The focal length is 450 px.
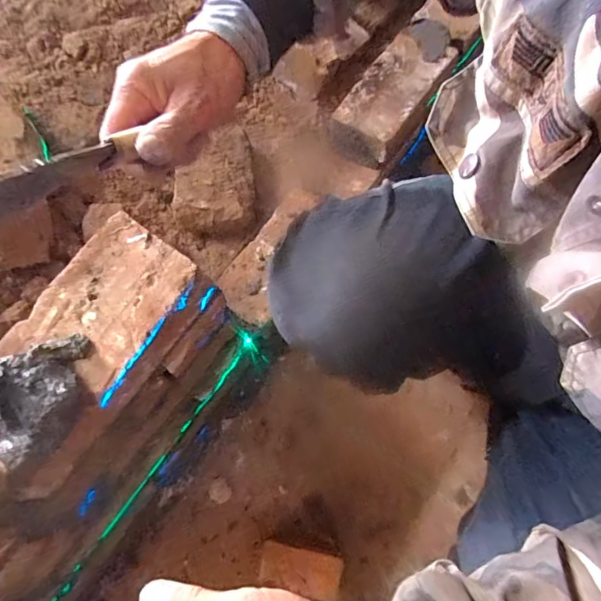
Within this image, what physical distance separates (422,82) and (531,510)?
662 mm

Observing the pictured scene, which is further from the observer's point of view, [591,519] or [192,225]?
[192,225]

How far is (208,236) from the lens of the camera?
0.831 meters

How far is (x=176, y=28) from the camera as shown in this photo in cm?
97.2

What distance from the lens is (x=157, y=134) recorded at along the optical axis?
28.5cm

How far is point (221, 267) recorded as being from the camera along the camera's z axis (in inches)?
31.77

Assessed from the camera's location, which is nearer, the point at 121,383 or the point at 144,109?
the point at 144,109

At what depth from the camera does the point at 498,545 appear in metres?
0.369

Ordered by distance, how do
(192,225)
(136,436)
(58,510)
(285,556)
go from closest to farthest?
1. (58,510)
2. (136,436)
3. (285,556)
4. (192,225)

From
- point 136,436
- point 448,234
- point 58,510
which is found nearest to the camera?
point 448,234

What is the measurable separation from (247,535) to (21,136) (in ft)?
2.447

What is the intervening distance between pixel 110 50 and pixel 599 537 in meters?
1.106

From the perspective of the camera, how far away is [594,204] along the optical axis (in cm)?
21.9

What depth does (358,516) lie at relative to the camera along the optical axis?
657 millimetres

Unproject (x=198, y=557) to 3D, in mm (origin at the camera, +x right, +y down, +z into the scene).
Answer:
(-144, 361, 637)

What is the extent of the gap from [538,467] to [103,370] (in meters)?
0.387

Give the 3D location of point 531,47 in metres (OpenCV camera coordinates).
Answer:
(0.121, -0.133, 0.234)

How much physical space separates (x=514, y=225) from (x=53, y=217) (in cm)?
75.4

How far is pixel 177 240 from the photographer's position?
0.842 metres

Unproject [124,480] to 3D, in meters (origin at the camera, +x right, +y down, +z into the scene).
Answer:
(-0.208, 0.213, 0.533)

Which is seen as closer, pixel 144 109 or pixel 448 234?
pixel 144 109

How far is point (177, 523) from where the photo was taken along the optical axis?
0.658 m

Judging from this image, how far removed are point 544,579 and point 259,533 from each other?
47.3cm
